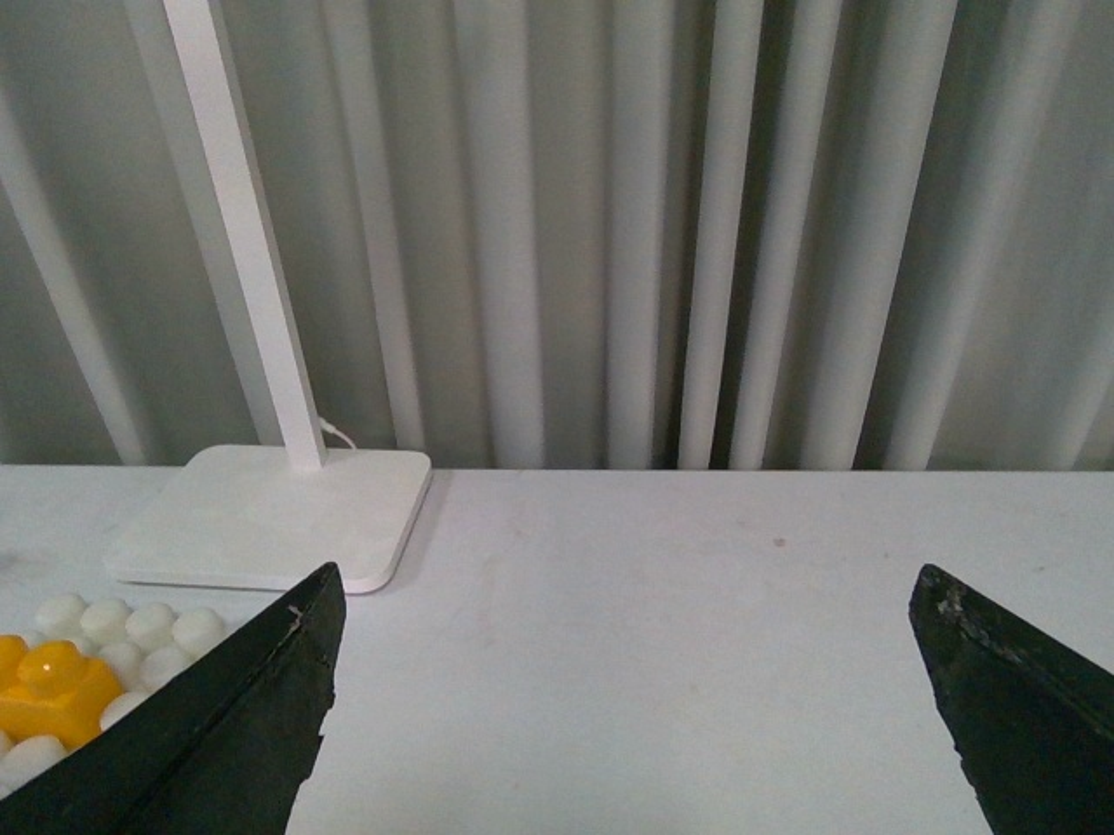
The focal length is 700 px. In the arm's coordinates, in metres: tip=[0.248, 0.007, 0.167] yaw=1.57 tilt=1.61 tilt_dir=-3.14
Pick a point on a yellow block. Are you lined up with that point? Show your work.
Yellow block: at (56, 691)
Where the gripper would land if lowered straight down: below the image
Offset right in the image ≈ -0.267 m
Offset up in the image ≈ 0.163 m
Image right, in the arm's axes = (cos(yaw), sin(yaw)) = (cos(1.57), sin(1.57)) = (0.001, 1.000)
Image up, in the arm's axes = (-sin(yaw), cos(yaw)) = (-1.000, 0.001)
Move = offset right × image right + offset up × image up = -0.267 × (0.001, 1.000) + 0.163 × (-1.000, 0.001) = (-0.163, -0.267) m
New position = tip + move = (0.248, 0.007) + (-0.163, -0.267) = (0.085, -0.260) m
Length of the move = √((-0.163)² + (-0.267)²) = 0.313 m
Lined up (within 0.02 m)? 0.313 ≥ 0.02, so no
